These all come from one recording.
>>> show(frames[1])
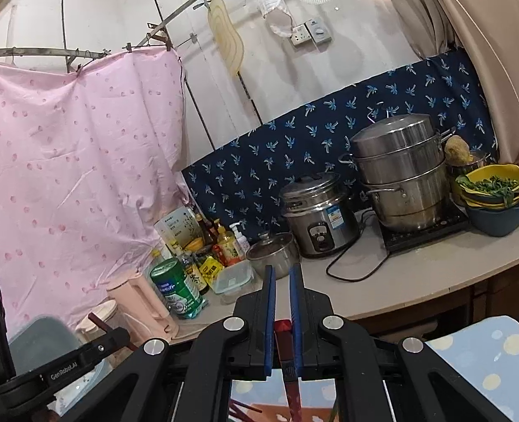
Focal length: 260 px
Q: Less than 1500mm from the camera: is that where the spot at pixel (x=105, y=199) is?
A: Yes
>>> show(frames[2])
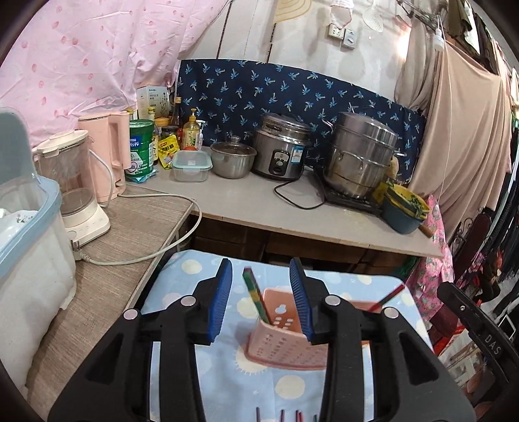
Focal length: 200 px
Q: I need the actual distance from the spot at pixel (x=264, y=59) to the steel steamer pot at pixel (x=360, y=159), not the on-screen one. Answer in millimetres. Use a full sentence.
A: Measured in 3D, the distance from the spot at pixel (x=264, y=59) to the steel steamer pot at pixel (x=360, y=159) is 761mm.
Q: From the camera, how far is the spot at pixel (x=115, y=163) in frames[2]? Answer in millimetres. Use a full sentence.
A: Relative to the camera, the spot at pixel (x=115, y=163) in frames[2] sits at a depth of 420mm.
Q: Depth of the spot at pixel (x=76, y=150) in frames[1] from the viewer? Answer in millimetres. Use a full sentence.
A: Relative to the camera, the spot at pixel (x=76, y=150) in frames[1] sits at a depth of 754mm.
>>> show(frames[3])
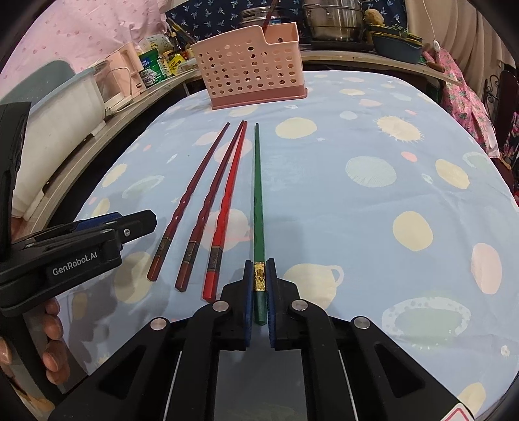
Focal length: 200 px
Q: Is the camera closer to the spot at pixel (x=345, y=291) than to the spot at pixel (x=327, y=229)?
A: Yes
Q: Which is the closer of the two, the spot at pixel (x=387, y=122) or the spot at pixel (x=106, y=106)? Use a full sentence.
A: Depth-wise, of the spot at pixel (x=387, y=122) and the spot at pixel (x=106, y=106), the nearer is the spot at pixel (x=387, y=122).
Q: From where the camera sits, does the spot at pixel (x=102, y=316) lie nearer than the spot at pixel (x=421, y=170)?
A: Yes
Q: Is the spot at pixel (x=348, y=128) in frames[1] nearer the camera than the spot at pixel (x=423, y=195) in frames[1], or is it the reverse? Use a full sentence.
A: Of the spot at pixel (x=348, y=128) in frames[1] and the spot at pixel (x=423, y=195) in frames[1], the shallower in depth is the spot at pixel (x=423, y=195) in frames[1].
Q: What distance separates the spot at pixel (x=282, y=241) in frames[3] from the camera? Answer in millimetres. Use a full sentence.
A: The z-distance from the camera to the spot at pixel (x=282, y=241) in frames[3] is 139mm.
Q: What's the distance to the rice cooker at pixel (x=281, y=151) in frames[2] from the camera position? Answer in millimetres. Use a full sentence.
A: The camera is separated from the rice cooker at pixel (x=281, y=151) in frames[2] by 755mm.
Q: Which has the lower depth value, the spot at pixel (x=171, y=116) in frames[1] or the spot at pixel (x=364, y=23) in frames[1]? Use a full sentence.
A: From the camera's viewpoint, the closer of the spot at pixel (x=171, y=116) in frames[1] and the spot at pixel (x=364, y=23) in frames[1] is the spot at pixel (x=364, y=23) in frames[1].
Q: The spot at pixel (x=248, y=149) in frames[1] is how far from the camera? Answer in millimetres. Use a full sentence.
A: The range from the camera to the spot at pixel (x=248, y=149) in frames[1] is 1113mm.
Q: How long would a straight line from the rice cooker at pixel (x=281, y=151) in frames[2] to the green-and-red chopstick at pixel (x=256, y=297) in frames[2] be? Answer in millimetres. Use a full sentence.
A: The Euclidean distance from the rice cooker at pixel (x=281, y=151) in frames[2] to the green-and-red chopstick at pixel (x=256, y=297) in frames[2] measures 662mm.
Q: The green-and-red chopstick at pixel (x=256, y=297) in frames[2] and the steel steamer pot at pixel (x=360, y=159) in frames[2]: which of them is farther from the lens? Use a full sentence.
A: Of the two, the green-and-red chopstick at pixel (x=256, y=297) in frames[2] and the steel steamer pot at pixel (x=360, y=159) in frames[2], the farther is the steel steamer pot.
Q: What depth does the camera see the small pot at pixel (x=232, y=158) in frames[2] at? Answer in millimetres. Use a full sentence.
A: Along the camera's viewing axis, the small pot at pixel (x=232, y=158) in frames[2] is 725mm out.
